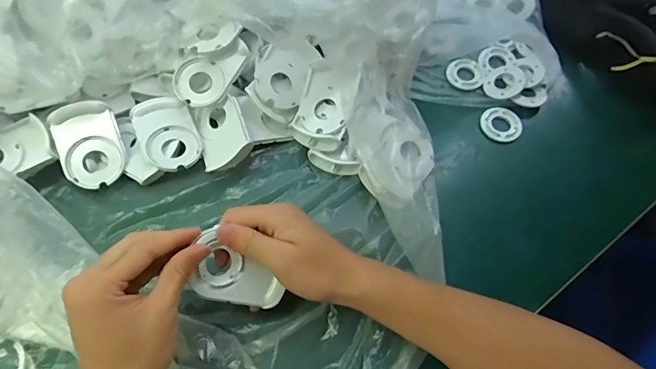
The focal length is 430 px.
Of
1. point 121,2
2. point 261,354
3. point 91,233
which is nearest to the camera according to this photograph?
point 261,354

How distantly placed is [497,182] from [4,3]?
1.735 ft

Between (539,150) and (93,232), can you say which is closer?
(93,232)

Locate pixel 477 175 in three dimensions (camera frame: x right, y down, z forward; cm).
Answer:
(15.8, -0.9, 45.3)

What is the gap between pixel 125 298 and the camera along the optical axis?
27.5 centimetres

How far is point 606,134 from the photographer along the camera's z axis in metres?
0.473

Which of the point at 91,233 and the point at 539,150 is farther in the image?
the point at 539,150

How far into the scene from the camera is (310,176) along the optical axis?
0.440 meters

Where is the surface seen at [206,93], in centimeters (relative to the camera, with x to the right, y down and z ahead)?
(-12.5, -9.4, 44.2)

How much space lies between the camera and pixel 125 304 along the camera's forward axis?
0.900 feet

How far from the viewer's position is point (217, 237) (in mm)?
325

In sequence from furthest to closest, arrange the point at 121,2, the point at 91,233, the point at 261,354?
the point at 121,2 → the point at 91,233 → the point at 261,354

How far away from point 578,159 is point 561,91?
8.6 centimetres

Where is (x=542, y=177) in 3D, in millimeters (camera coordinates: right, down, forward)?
(227, -8, 455)

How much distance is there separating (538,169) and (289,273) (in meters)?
0.302

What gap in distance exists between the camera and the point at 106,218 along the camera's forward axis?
0.420 m

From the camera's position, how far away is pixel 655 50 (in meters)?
0.440

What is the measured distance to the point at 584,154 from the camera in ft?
1.551

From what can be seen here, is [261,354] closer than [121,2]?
Yes

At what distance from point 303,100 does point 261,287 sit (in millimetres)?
200

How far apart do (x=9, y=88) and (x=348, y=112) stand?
1.086ft

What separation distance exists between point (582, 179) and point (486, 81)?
151 millimetres

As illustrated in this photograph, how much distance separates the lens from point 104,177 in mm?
426
